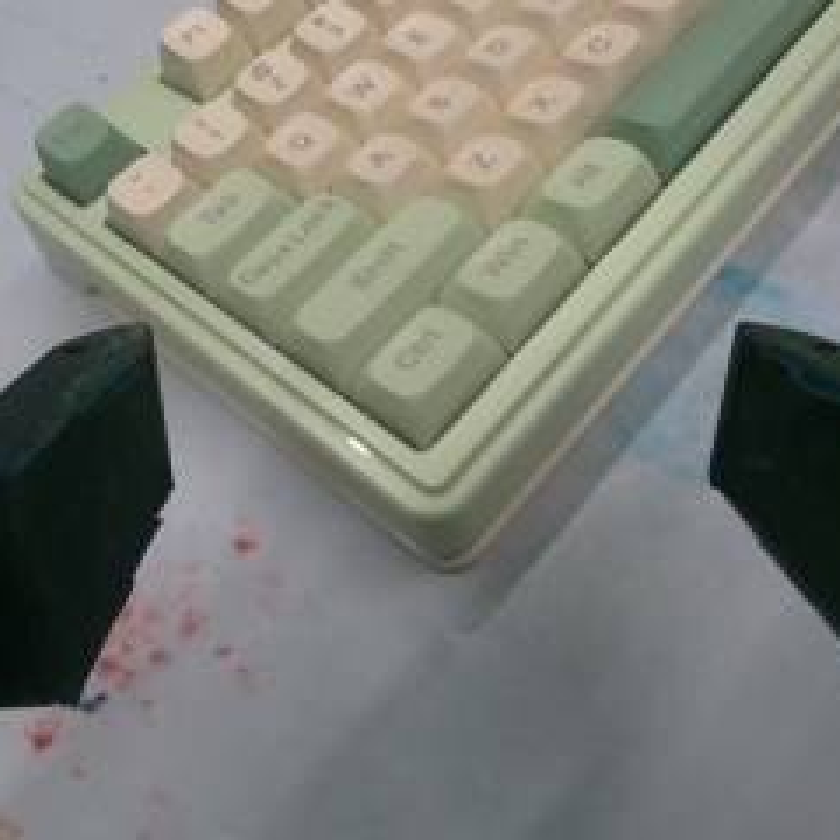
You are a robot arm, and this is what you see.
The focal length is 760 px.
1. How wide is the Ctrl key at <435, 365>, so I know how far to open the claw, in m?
0.022 m
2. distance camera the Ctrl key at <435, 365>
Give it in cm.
12.5 cm
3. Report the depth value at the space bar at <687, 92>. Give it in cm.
14.3 cm
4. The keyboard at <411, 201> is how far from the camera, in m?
0.145 m
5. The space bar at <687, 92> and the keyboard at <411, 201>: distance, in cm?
5.6 cm
